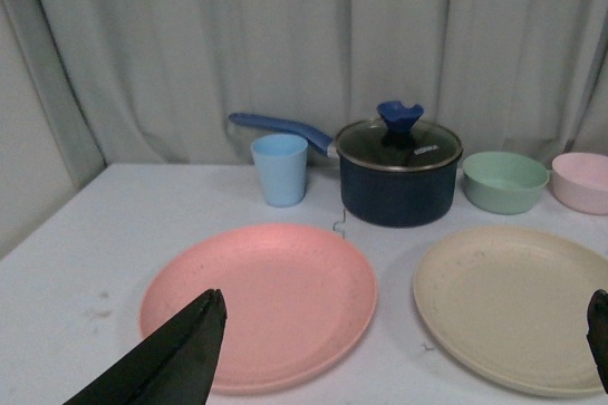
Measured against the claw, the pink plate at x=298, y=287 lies left.
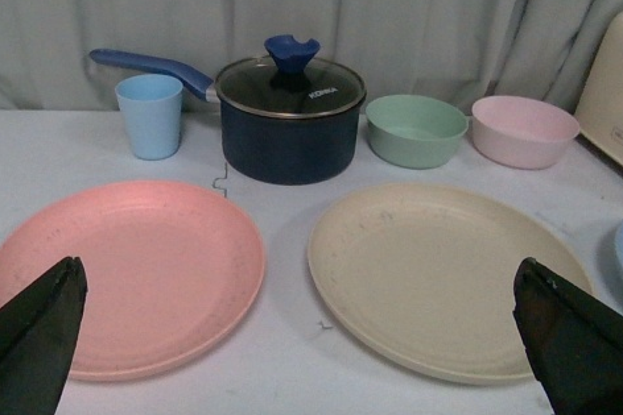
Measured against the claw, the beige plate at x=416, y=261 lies right.
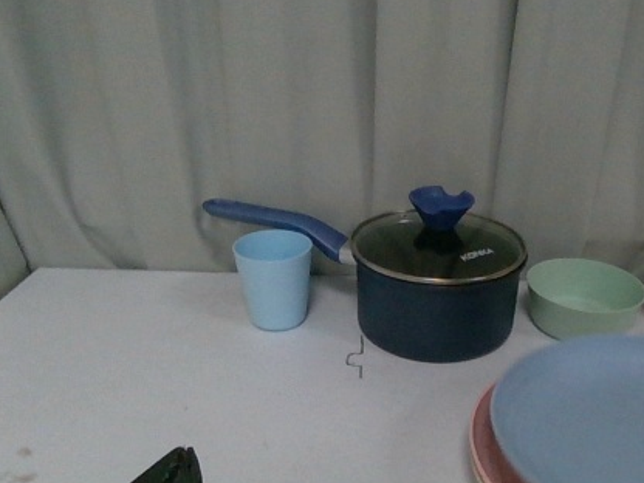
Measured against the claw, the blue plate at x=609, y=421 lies right.
